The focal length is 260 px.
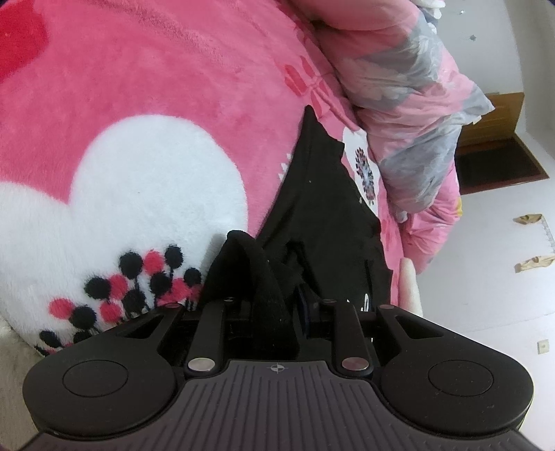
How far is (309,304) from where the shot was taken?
0.110m

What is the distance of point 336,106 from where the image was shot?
453mm

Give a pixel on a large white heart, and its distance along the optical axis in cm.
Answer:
[139, 194], 10.0 cm

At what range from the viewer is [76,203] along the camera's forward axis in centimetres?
7.5

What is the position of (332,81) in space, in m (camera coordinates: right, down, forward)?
(0.107, -0.293, 0.451)

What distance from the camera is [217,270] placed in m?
0.125

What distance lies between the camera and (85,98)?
76 mm

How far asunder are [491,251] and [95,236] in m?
2.105

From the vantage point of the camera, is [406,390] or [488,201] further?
[488,201]

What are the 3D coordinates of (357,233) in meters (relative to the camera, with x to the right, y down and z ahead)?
(0.113, 0.008, 0.362)

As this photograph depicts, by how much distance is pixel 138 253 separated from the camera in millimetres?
97

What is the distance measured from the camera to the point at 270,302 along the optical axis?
0.353ft

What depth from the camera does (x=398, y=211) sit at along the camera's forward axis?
0.818 metres

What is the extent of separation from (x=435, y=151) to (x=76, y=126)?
731 mm

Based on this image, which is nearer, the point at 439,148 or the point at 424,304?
the point at 439,148

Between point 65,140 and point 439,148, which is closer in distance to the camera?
point 65,140

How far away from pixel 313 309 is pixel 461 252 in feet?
6.529

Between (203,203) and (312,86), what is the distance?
0.323 metres
